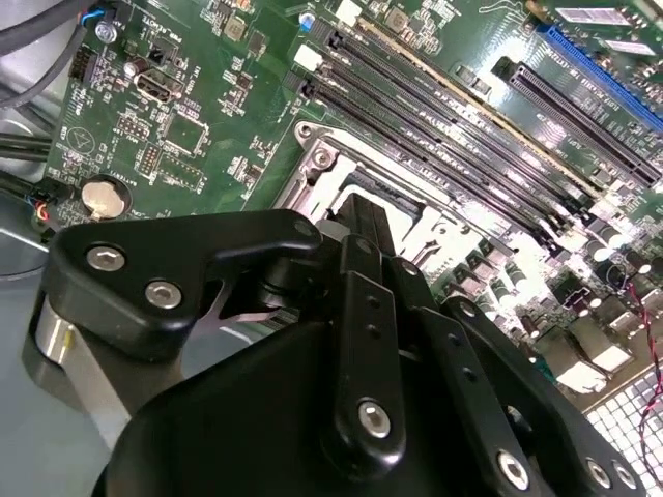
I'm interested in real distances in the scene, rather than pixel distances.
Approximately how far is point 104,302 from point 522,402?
8.9 cm

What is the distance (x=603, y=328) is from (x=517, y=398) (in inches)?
6.63

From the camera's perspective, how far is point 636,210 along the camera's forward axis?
0.203 metres

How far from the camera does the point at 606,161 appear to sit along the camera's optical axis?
0.185 meters

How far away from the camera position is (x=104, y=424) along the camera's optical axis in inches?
2.64

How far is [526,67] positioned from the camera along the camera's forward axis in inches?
6.32

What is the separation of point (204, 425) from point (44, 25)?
0.137 meters

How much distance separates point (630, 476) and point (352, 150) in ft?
0.477

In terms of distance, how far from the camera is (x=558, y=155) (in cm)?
18.8

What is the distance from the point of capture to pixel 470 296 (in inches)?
8.98

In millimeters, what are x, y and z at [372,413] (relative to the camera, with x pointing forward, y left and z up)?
(63, -7, -26)

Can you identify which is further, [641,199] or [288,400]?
[641,199]

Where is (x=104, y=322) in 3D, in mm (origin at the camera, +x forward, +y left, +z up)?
(68, 38, -13)

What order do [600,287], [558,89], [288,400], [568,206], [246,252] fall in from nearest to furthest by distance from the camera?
[288,400] < [246,252] < [558,89] < [568,206] < [600,287]

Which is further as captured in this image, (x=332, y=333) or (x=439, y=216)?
(x=439, y=216)

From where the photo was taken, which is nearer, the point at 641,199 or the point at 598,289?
the point at 641,199

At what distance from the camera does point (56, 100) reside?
0.191m

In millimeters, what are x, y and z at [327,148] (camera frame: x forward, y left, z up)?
(182, 1, 43)

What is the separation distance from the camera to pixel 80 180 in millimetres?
196

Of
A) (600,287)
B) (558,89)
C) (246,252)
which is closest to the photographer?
(246,252)

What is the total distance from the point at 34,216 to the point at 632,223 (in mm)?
304

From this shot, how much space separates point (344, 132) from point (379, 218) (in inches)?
2.23

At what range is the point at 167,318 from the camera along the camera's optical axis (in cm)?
6.8
